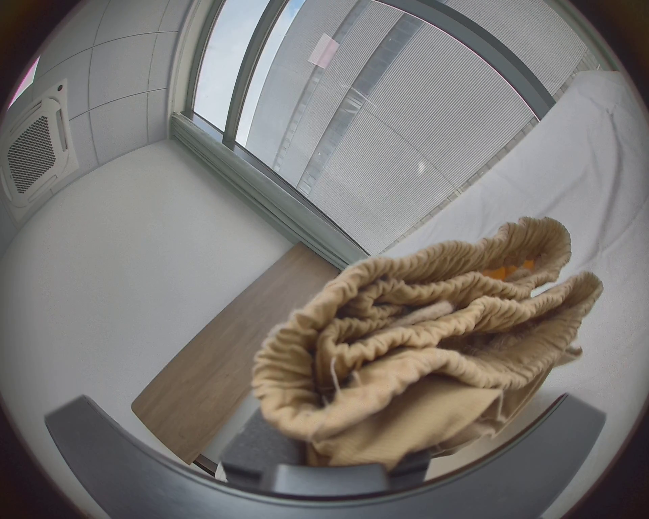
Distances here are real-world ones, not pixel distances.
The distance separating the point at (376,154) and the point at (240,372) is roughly 134.6 cm.
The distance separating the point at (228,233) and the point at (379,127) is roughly 117.3 cm.
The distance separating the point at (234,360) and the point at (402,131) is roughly 142.9 cm.
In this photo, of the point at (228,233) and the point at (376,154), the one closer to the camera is the point at (376,154).
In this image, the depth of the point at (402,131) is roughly 71.5 cm.
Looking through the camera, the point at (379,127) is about 76.2 cm away.
